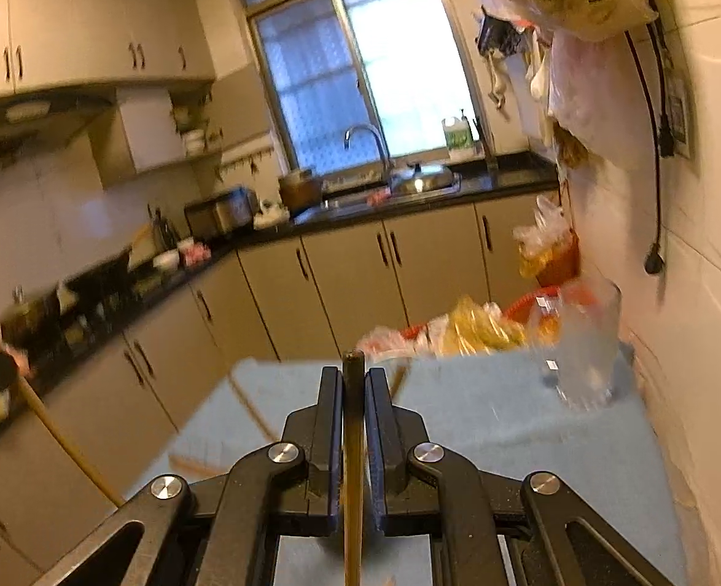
**Is the point at [605, 435] set back farther from the camera than the point at [380, 249]?**
nope

**Find the depth of the point at [117, 138].**
1.37 meters

**How far back from the lens is the point at [231, 314]?**
1.64 meters

**Depth to the point at [56, 333], please.**
1.01 meters

**Where along the depth axis is the point at [232, 312], counting from the camera?**
1.64 meters

**Estimate, in the real 3D scene, the distance from the point at [232, 312] to the point at [380, 249].**
0.72 meters

**Can you tell how far the point at [609, 341] is from the camera?**
0.37 meters

**Determine the distance from the point at [117, 138] to the point at [56, 333].**
0.93 meters

